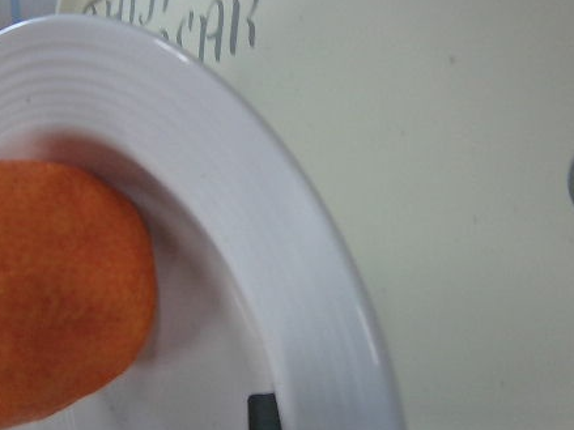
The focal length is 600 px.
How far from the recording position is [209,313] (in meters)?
0.165

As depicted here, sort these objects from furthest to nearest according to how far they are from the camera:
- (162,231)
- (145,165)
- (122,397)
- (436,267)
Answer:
(436,267) > (122,397) > (162,231) > (145,165)

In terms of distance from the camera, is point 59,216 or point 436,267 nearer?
point 59,216

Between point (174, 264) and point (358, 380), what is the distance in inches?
3.05

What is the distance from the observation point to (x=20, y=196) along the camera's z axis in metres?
0.145

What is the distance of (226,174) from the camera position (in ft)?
0.391

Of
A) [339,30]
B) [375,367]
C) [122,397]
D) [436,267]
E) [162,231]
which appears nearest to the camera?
[375,367]

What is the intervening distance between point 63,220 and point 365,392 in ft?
0.280

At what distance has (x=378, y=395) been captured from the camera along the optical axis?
0.341 ft

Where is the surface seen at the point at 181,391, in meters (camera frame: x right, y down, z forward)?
(-0.031, 0.052, 0.177)

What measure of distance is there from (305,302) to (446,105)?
13.4cm

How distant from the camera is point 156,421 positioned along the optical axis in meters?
0.185

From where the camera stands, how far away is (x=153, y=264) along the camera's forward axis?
16.9cm

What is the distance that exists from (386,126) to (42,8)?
0.894 ft

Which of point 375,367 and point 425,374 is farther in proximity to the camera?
point 425,374

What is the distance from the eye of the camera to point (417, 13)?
8.90 inches

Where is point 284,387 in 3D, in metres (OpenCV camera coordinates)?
(-0.001, 0.033, 0.117)

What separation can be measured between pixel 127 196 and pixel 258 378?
6.0 centimetres

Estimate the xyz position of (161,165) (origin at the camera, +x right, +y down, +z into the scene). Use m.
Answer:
(-0.027, -0.011, 0.130)

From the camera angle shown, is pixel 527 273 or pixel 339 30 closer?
pixel 527 273

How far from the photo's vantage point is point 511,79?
0.207m

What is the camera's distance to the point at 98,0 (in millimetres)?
346

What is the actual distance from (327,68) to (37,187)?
14.0 centimetres
